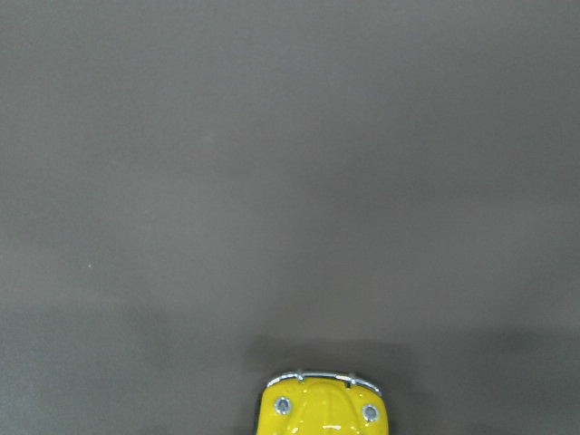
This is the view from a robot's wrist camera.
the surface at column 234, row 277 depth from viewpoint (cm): 16
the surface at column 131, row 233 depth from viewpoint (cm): 15
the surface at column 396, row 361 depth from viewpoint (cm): 17
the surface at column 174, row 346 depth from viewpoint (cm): 16
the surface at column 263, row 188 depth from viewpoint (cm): 15
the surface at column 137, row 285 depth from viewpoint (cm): 15
